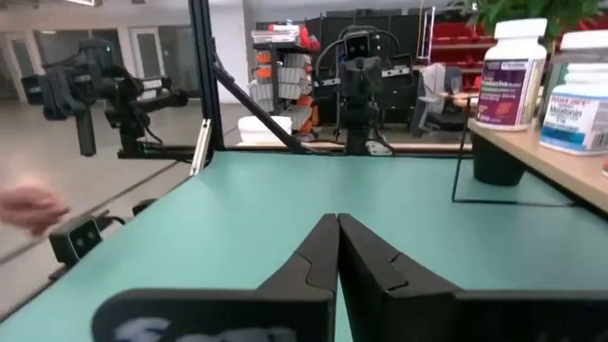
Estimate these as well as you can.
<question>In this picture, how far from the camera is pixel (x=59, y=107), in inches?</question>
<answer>About 23.6 in.</answer>
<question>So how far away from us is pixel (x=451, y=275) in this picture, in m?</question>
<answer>About 0.355 m.</answer>
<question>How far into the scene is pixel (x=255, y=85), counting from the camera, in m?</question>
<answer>About 2.666 m.</answer>
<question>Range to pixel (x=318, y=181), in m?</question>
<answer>About 0.621 m.</answer>
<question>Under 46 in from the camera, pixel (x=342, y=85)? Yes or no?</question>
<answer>Yes.</answer>
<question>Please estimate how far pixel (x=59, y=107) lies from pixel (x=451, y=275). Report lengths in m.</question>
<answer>About 0.742 m.</answer>
